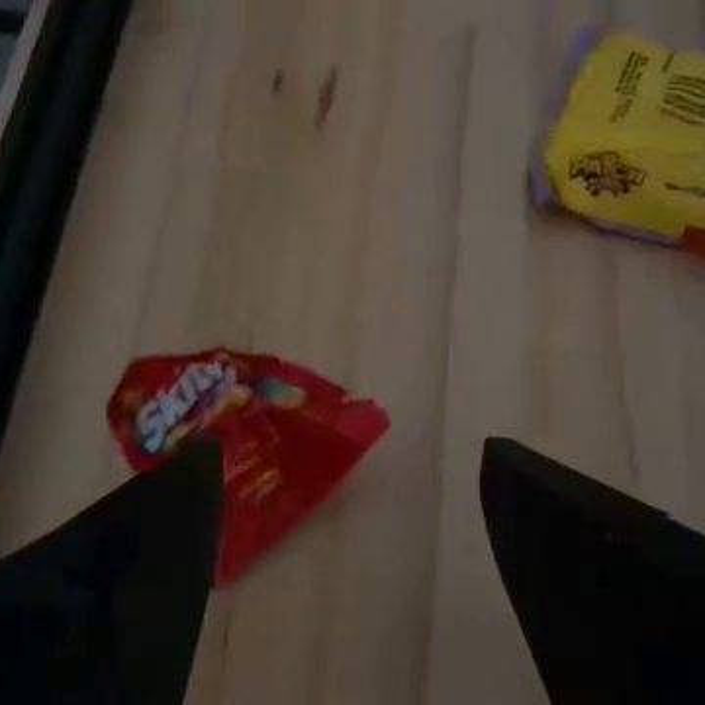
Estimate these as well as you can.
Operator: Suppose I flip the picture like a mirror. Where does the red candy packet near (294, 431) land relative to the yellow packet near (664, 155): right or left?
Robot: Right.
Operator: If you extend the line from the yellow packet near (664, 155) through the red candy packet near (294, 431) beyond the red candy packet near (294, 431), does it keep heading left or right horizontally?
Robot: Left.
